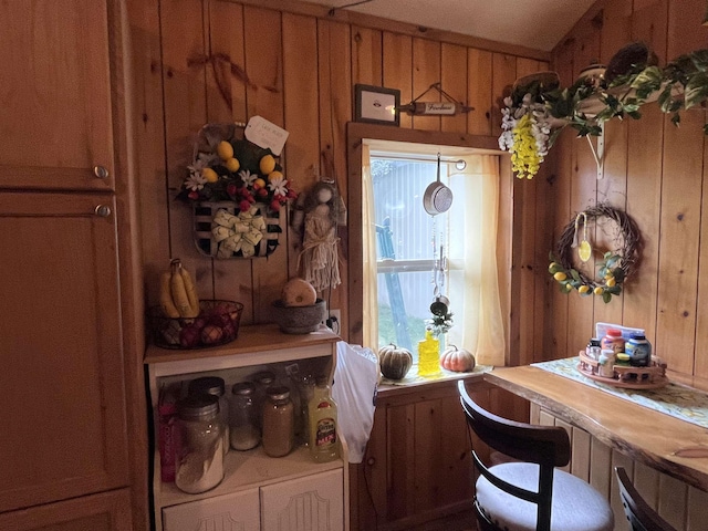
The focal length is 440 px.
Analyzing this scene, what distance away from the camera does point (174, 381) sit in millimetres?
1473

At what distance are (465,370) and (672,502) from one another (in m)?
0.93

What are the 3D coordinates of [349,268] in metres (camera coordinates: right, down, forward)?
(-0.02, 0.01, 1.81)

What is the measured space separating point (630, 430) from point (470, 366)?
91 cm

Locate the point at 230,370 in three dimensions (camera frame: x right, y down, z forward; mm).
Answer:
(-434, 368, 1565)

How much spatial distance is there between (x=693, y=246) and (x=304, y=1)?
1.71 meters

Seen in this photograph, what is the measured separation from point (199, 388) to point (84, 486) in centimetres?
39

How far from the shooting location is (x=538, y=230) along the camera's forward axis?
224 centimetres

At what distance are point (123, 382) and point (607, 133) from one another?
2.08 m

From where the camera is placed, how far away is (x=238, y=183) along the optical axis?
1439 millimetres

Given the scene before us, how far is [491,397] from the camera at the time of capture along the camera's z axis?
2156 mm

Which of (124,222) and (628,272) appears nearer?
(124,222)

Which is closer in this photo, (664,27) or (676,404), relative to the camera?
(676,404)

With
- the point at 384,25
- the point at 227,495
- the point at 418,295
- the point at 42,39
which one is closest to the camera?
the point at 42,39

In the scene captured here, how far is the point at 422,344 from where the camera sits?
2.14 meters

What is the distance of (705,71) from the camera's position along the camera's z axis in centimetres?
128

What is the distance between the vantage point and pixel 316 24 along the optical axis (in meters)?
1.70

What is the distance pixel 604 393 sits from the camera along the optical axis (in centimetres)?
153

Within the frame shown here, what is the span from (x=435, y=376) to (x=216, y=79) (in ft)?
5.05

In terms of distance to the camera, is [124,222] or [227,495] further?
[227,495]

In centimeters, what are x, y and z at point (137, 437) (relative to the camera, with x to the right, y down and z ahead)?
(-53, 42, 108)

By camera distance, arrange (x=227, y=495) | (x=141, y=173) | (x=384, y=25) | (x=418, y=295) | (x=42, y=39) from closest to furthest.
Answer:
1. (x=42, y=39)
2. (x=227, y=495)
3. (x=141, y=173)
4. (x=384, y=25)
5. (x=418, y=295)

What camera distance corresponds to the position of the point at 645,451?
1.14 m
